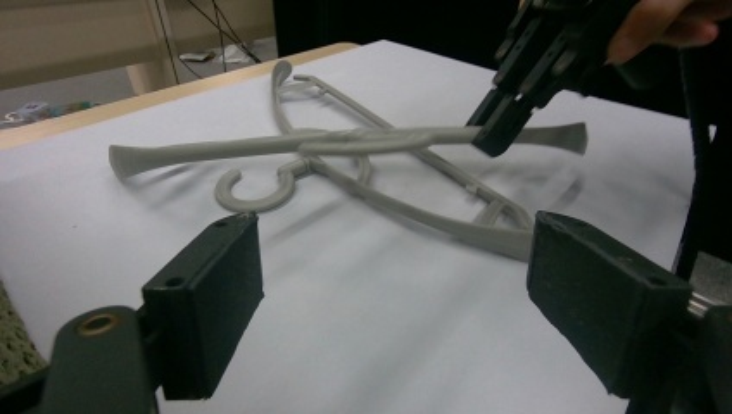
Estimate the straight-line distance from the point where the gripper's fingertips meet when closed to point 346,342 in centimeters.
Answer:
12.3

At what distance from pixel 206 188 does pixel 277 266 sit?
0.373 feet

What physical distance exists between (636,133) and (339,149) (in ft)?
1.22

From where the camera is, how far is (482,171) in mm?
360

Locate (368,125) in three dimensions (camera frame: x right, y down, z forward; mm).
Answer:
(3, -93, 423)

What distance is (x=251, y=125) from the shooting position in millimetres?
410

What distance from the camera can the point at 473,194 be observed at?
321 millimetres

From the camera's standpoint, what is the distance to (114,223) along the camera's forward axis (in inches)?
10.94

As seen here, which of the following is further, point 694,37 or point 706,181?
point 706,181

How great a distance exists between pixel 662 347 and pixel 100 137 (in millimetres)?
454

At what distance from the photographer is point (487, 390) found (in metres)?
0.20

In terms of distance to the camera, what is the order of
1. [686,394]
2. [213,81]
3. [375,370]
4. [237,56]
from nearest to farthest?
[686,394] < [375,370] < [213,81] < [237,56]

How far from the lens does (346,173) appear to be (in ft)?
1.13

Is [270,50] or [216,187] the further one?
[270,50]

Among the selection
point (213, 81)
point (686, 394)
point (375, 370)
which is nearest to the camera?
point (686, 394)

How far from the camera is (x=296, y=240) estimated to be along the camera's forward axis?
0.28m

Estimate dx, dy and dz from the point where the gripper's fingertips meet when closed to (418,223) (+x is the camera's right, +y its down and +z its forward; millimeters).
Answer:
(32, 5, 183)

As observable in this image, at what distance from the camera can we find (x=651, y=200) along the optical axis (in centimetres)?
33.6

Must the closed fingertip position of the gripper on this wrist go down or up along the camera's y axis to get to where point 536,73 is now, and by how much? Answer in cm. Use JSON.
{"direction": "up", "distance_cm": 9.2}

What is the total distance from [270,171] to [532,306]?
9.47 inches

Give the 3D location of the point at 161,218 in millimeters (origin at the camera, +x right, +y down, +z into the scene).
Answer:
(-157, 8, 285)

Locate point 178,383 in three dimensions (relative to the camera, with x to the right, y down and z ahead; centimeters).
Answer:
(-3.5, 3.3, 6.9)

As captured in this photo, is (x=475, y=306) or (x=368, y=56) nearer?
(x=475, y=306)

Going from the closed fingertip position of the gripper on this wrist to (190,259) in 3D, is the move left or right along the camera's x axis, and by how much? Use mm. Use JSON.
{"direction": "left", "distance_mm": 45}

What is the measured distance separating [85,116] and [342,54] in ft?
1.21

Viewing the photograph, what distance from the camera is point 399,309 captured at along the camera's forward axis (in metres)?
0.23

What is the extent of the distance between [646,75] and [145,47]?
1.77m
